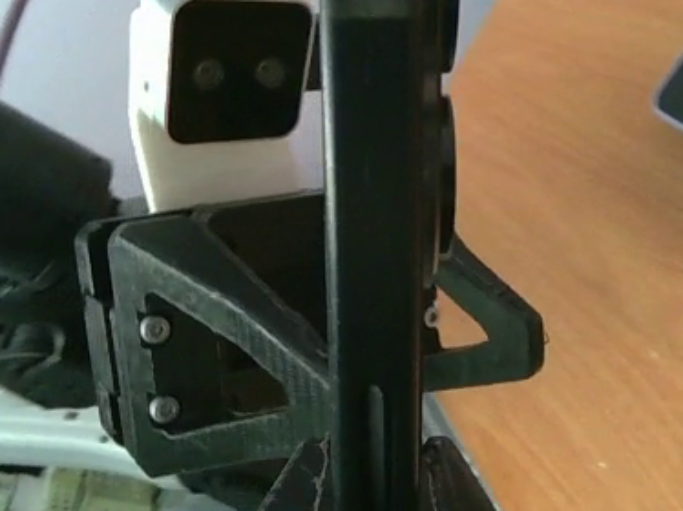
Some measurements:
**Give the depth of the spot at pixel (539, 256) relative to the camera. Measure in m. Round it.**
0.46 m

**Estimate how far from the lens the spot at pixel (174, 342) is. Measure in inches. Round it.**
7 in

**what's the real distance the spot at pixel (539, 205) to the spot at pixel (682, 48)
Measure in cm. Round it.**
13 cm

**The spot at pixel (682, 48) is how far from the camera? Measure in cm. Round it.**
41 cm

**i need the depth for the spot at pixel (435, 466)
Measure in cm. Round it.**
8 cm

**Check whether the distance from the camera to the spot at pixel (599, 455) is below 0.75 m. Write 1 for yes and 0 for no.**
1

